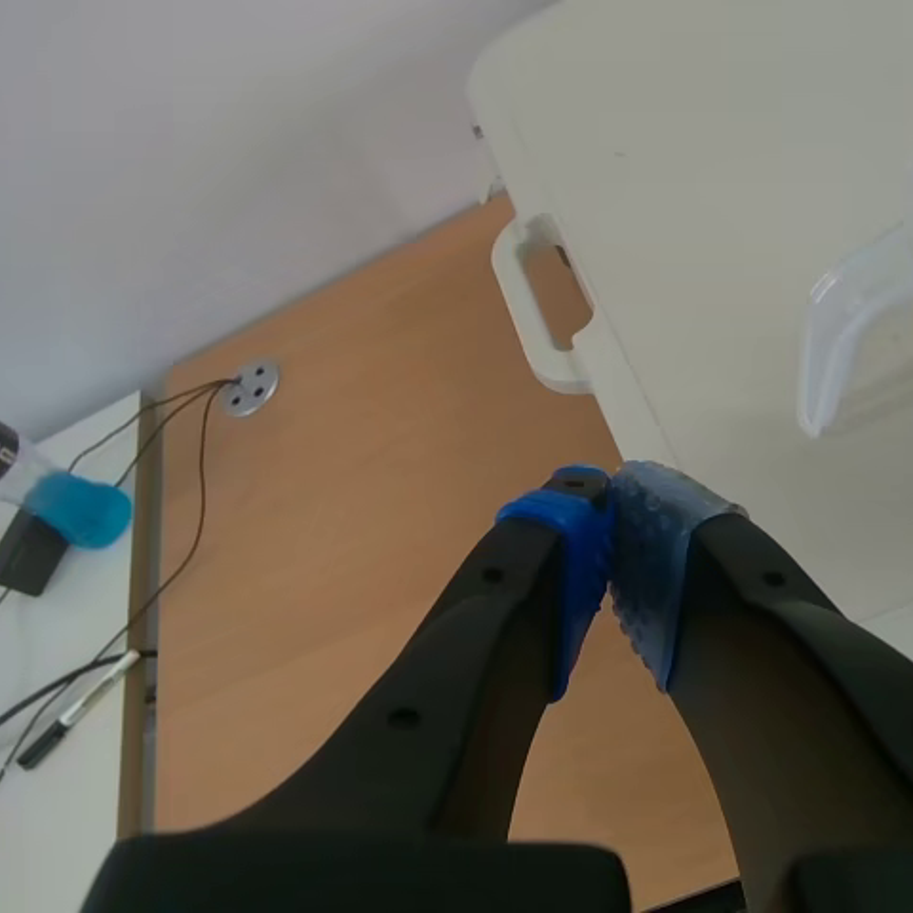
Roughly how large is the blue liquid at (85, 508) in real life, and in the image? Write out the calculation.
Actual span ≈ 8.7 cm
Opposite edges: (46, 477), (119, 536)
Span in the image = sqrt((119 - 46)^2 + (536 - 477)^2) = 94 px
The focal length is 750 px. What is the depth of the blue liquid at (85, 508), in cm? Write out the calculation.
Distance = focal length * actual span / span in the image = 750 * 8.7 / 94 = 69.4 cm
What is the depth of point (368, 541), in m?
0.654
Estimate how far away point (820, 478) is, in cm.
31.4
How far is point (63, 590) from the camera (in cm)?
74.3
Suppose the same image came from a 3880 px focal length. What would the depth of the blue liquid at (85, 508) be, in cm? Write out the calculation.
Distance = focal length * actual span / span in the image = 3880 * 8.7 / 94 = 359.1 cm
